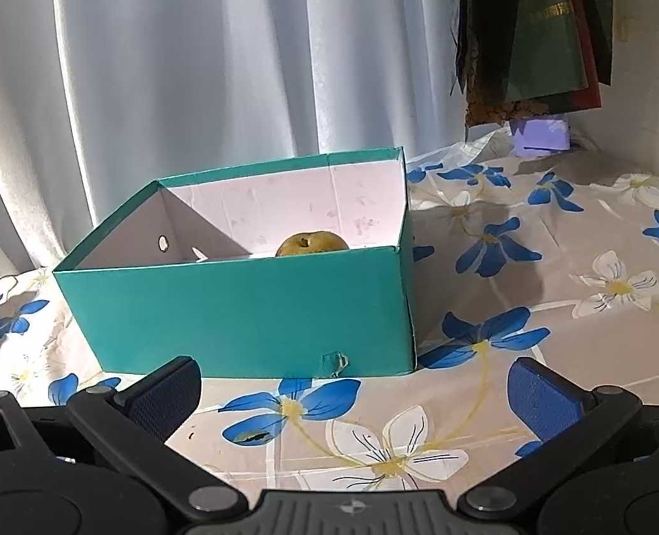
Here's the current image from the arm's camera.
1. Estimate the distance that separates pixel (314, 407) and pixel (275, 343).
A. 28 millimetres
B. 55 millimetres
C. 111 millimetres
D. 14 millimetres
B
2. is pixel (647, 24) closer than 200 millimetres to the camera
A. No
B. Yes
A
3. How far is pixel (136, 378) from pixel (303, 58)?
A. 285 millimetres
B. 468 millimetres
B
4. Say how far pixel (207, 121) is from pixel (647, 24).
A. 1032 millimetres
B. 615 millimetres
B
